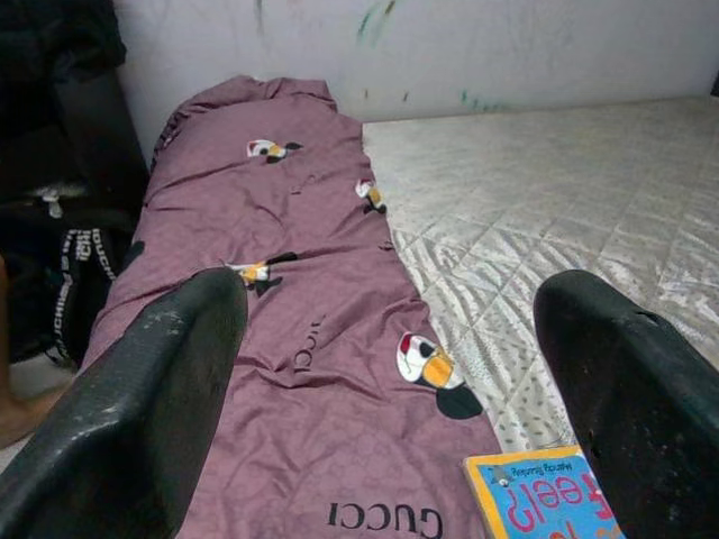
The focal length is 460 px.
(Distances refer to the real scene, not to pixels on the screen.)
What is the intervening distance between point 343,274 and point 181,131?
2.348ft

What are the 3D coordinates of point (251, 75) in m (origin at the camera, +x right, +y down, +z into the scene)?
(-0.305, -0.536, 1.269)

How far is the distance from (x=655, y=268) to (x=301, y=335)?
1.894 ft

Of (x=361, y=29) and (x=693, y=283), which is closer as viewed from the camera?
(x=693, y=283)

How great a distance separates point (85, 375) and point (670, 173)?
1.243 meters

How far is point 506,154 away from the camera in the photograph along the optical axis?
3.787 ft

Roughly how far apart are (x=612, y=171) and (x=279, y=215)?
0.768 meters

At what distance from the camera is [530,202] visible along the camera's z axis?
935 millimetres

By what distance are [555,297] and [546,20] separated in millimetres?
1516

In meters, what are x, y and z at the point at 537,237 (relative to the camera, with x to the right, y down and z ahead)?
(0.316, -0.057, 0.823)

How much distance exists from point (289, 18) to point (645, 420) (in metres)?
1.355

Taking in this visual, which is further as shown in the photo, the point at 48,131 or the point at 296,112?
the point at 296,112

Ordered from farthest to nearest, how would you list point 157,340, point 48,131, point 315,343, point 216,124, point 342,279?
point 216,124 > point 48,131 > point 342,279 > point 315,343 > point 157,340

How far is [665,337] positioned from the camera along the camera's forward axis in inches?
2.71

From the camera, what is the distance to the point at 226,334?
0.297 feet

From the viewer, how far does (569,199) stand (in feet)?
3.084

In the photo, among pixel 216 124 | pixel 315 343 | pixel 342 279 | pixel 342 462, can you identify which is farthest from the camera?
pixel 216 124

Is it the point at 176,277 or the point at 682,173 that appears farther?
the point at 682,173

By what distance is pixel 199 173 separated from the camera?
99.2 cm

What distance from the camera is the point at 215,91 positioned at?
1221 millimetres

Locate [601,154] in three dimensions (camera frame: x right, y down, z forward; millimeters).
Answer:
(599, -287, 1141)

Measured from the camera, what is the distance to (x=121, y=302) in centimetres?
69.2

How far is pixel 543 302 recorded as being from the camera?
99mm
